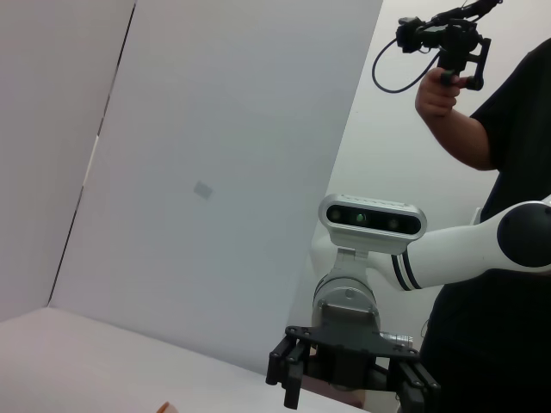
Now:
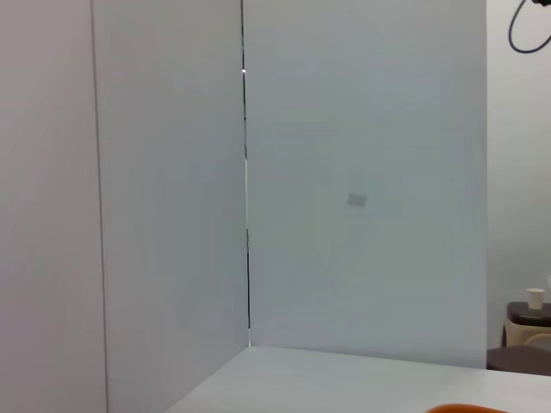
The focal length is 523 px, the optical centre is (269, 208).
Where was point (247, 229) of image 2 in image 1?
[82, 187]
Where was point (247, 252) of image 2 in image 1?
[75, 211]
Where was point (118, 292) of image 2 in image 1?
out of view
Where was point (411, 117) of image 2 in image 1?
[274, 128]
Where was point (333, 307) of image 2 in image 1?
[148, 288]
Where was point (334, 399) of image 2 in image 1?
[118, 376]
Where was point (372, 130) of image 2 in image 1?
[236, 128]
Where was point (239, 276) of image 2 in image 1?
[58, 233]
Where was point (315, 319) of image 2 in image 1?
[126, 296]
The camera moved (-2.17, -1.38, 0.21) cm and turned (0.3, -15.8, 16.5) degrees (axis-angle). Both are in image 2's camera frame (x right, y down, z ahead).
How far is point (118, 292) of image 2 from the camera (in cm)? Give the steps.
Same point in image 1: out of view, so can't triangulate
Estimated depth ≈ 61.1 cm
